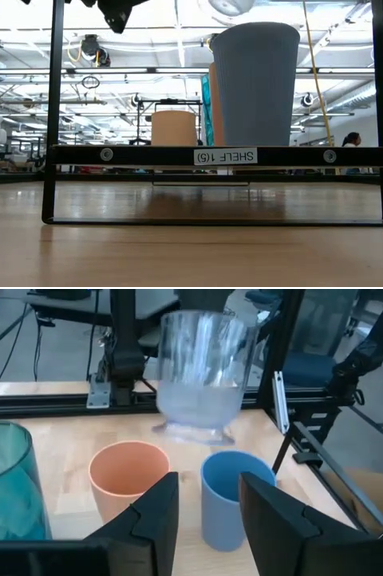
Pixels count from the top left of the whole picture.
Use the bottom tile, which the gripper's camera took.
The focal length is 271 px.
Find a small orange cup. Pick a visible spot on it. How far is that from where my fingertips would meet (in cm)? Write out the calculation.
Where the fingertips would meet: at (210, 486), depth ≈ 11.0 cm
Small orange cup: at (128, 477), depth ≈ 30.2 cm
Ahead = object depth − fingertip depth = 30.2 − 11.0 = 19.2 cm
Right of the fingertips ≈ -7.4 cm
Down from the fingertips ≈ 2.4 cm
Straight-line distance = √(ahead² + right² + down²) = √(19.2² + (-7.4)² + 2.4²) = 20.7 cm
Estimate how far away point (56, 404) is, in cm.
64.1
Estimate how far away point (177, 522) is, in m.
0.10
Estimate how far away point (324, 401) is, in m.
0.76
